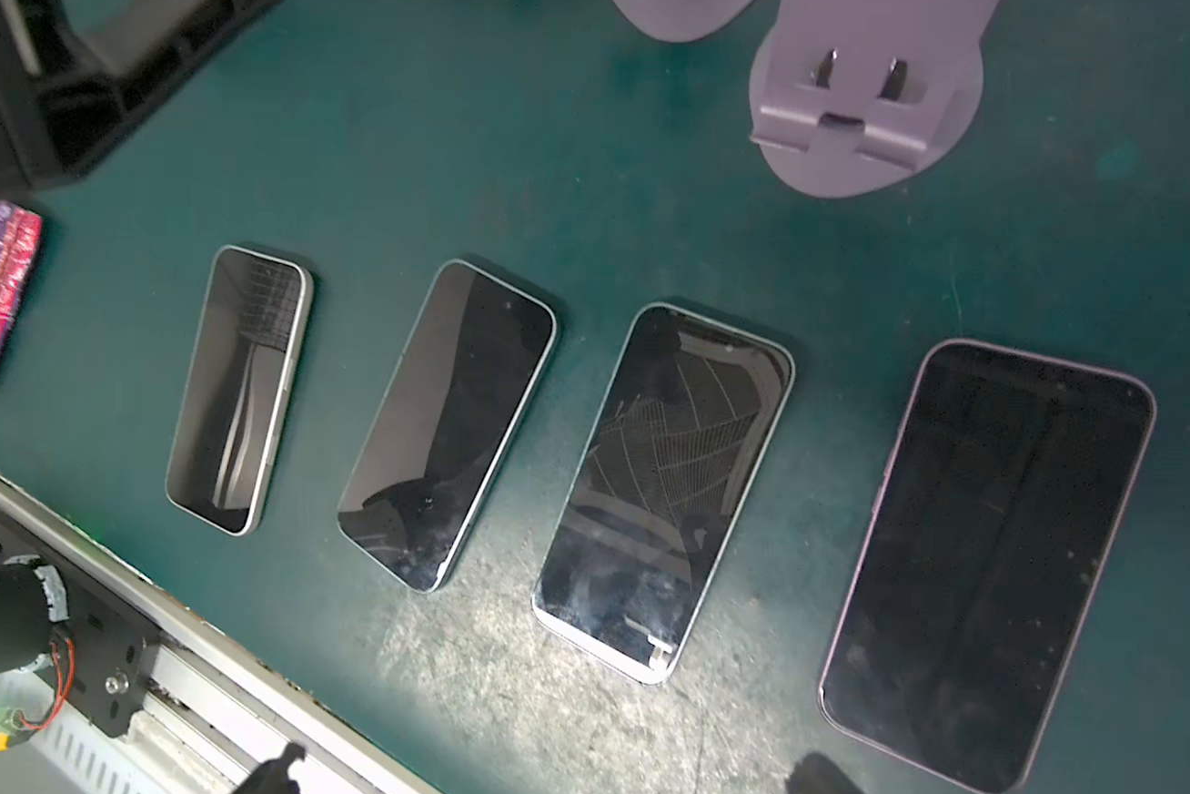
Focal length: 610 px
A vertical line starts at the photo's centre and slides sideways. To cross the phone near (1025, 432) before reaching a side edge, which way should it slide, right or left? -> right
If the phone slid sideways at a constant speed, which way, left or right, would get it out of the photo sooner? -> right
